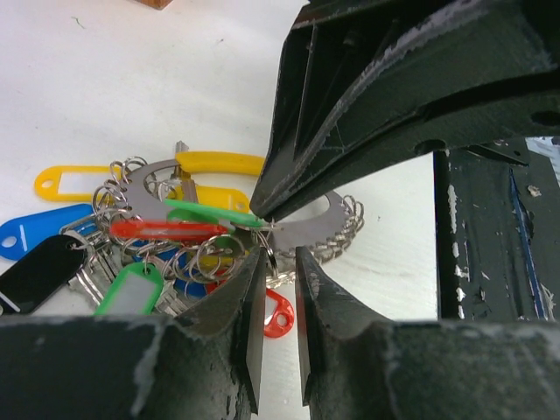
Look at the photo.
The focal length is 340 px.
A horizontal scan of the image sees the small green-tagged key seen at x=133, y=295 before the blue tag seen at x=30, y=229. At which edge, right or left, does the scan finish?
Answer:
Left
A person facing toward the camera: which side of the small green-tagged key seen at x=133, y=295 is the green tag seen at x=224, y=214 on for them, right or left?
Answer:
Left
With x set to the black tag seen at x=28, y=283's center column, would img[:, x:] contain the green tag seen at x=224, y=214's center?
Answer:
Yes
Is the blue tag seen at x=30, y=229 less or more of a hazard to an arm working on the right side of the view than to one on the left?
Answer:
Less
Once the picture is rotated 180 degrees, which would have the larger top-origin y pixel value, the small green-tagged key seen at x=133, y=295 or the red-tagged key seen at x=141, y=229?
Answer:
The red-tagged key
